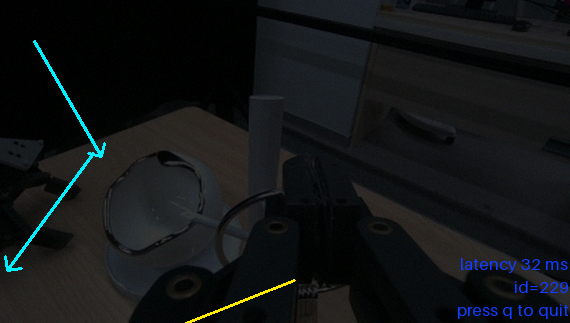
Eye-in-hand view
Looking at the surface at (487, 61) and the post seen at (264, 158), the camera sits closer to the post seen at (264, 158).
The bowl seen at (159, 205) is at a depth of 15.2in.
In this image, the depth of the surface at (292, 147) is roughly 66.6in.
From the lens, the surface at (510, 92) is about 46.0in away.
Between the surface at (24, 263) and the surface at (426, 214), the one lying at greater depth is the surface at (426, 214).
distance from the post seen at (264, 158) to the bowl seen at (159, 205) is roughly 10.3in
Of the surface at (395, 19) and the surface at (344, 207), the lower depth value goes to the surface at (344, 207).
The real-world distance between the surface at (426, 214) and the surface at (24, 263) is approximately 54.2in.
